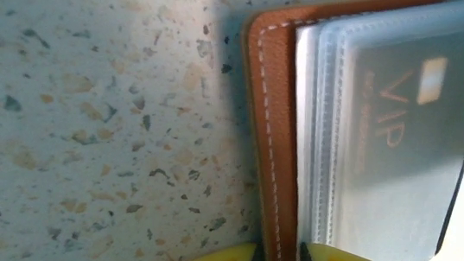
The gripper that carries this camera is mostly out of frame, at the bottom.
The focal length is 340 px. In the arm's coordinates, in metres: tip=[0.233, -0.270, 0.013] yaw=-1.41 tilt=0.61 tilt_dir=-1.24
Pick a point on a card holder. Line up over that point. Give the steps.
Card holder: at (270, 127)
Spot straight below the gripper: (281, 259)
Offset right in the image ≈ -0.005 m
Offset up in the image ≈ 0.040 m
Image right, in the arm's axes = (cos(yaw), sin(yaw)) = (cos(-1.41), sin(-1.41)) = (0.160, -0.987)
Image up, in the arm's axes = (-sin(yaw), cos(yaw)) = (0.987, 0.160)
Move = offset right × image right + offset up × image up = -0.005 × (0.160, -0.987) + 0.040 × (0.987, 0.160) = (0.039, 0.011) m
New position = tip + move = (0.233, -0.270) + (0.039, 0.011) = (0.272, -0.259) m
Distance to move = √(0.039² + 0.011²) = 0.041 m
Already lined up (within 0.02 m)? 0.041 ≥ 0.02, so no
